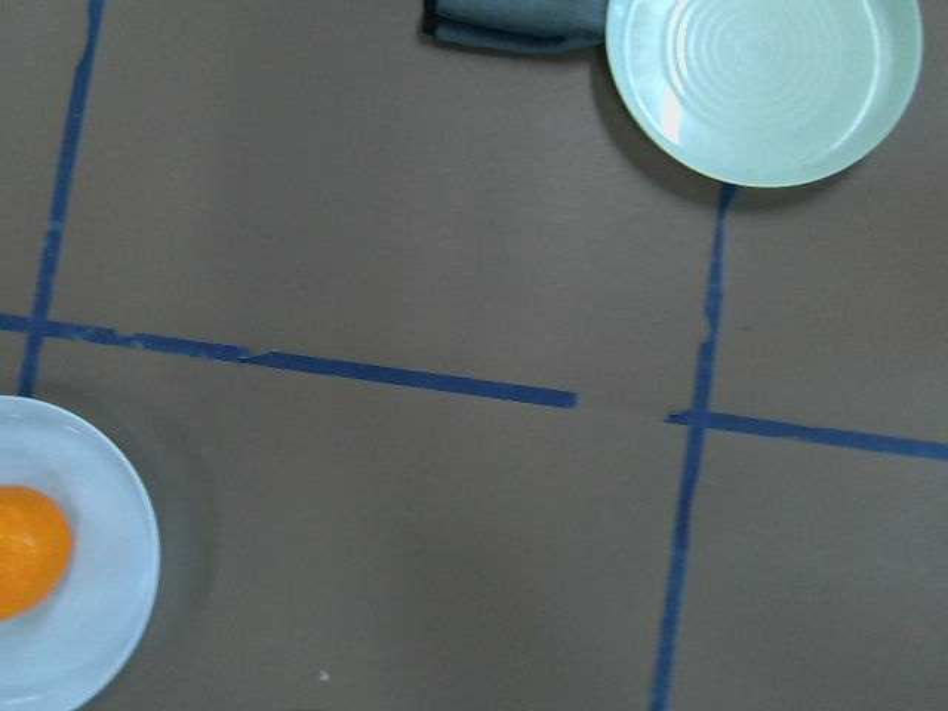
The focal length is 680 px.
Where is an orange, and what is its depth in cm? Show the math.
Position in the image: (22, 553)
Endpoints: (36, 491), (36, 606)
Size in the image = 606 - 491 = 115 px
Physical size ≈ 6.3 cm
Distance from the camera = focal length · physical size / size in the image = 680 · 6.3 / 115 = 37.3 cm
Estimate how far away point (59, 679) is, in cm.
39.0
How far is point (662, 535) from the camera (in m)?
0.401
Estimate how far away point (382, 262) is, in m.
0.412
